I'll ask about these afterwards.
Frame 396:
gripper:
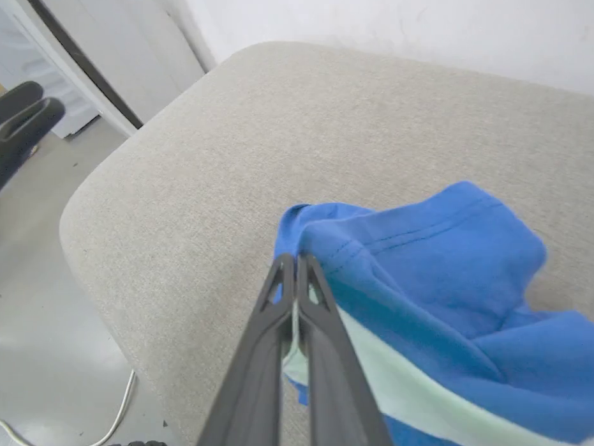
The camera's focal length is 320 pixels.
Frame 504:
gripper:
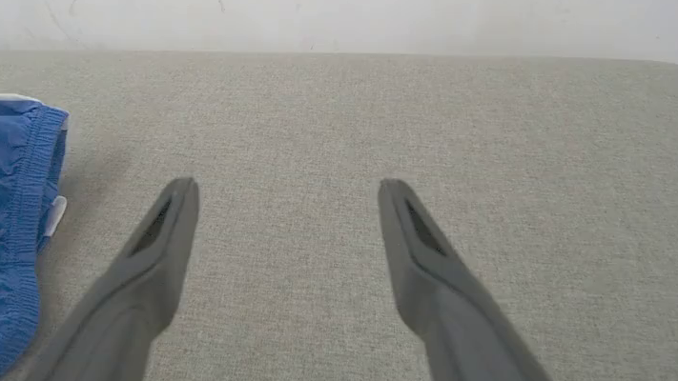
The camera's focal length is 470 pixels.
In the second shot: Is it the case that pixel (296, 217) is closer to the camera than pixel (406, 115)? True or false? True
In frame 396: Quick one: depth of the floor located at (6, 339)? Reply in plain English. The depth is 956 millimetres.
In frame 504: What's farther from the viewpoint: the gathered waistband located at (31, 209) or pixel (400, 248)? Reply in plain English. The gathered waistband located at (31, 209).
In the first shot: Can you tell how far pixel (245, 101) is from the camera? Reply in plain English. It's 425 millimetres away.
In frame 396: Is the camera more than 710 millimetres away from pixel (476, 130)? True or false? False
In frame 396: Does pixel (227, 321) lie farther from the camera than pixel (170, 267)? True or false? False
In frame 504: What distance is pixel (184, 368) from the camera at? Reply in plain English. 258 millimetres or so.
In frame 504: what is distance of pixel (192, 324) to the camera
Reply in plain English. Its depth is about 271 millimetres.
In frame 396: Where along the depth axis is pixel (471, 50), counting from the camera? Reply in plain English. It's roughly 490 millimetres from the lens.
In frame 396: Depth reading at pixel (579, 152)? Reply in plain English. Somewhere near 248 millimetres.
